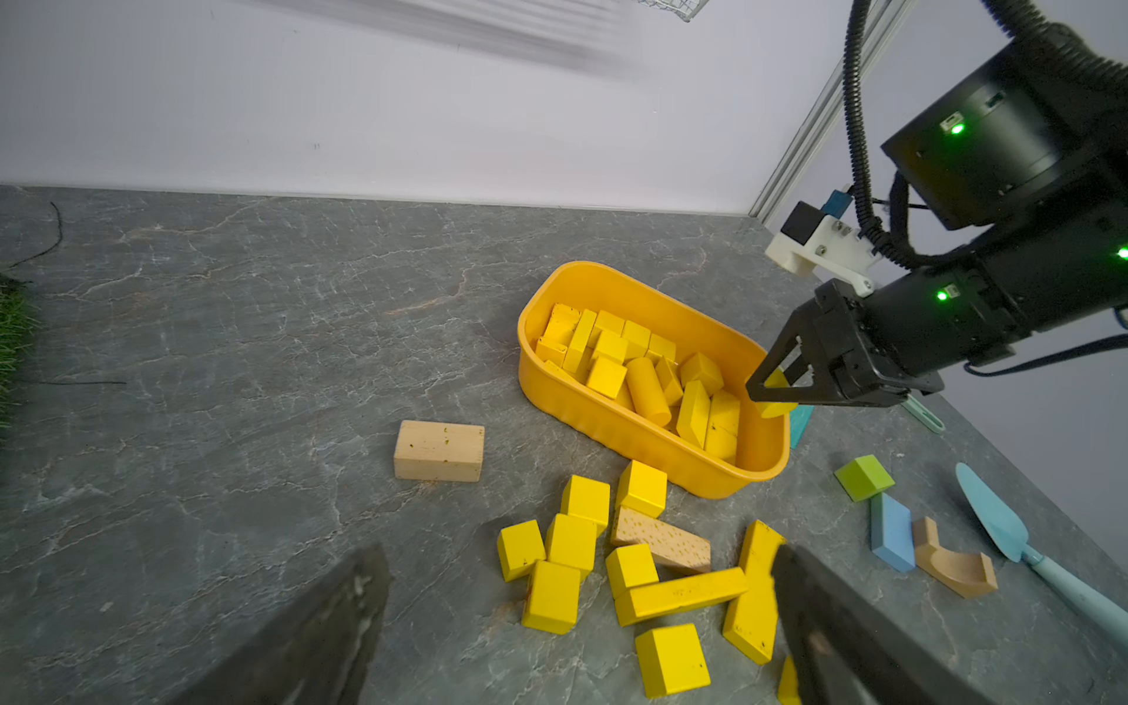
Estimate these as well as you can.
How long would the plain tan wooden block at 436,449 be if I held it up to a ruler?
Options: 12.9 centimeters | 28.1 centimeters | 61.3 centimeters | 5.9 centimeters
5.9 centimeters
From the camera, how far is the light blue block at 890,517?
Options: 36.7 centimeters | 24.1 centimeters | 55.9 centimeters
36.7 centimeters
